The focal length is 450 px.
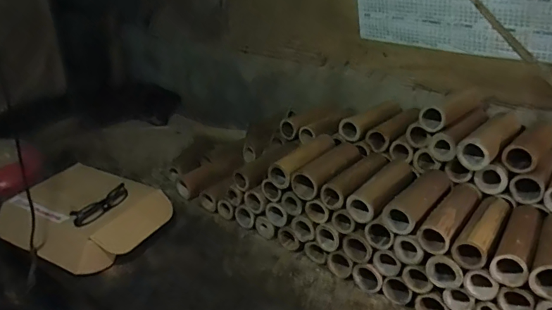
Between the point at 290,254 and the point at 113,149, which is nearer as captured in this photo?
the point at 290,254

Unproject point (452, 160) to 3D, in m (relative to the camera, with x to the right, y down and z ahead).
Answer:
(0.332, 0.011, 0.846)

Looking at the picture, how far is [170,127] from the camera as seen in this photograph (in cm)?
142.6

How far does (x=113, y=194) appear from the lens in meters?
0.94

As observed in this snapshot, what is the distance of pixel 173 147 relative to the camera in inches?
51.66

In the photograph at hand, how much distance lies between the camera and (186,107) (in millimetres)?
1541

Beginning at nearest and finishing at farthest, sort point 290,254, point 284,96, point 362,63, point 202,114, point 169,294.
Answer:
point 169,294, point 290,254, point 362,63, point 284,96, point 202,114

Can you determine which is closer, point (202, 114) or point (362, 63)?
point (362, 63)

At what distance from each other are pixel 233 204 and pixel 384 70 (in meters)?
0.49

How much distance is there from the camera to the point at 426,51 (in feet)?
3.40

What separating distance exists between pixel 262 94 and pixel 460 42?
1.853 feet

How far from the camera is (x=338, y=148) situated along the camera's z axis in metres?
0.96

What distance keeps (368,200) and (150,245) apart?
47.3 cm

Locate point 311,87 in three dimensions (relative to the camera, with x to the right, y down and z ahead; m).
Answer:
(0.097, -0.183, 1.225)

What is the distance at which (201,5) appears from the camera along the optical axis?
4.346ft

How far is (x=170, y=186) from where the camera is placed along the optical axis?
3.764 ft

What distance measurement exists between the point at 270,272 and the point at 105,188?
432mm

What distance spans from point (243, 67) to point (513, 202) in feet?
2.72

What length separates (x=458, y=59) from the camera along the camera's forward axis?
99.9cm

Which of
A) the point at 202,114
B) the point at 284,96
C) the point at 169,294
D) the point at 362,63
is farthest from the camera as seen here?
the point at 202,114

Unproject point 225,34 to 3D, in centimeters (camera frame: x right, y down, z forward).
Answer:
(-15.1, -36.0, 135.0)

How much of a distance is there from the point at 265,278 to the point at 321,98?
1.795 feet

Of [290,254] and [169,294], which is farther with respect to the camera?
[290,254]
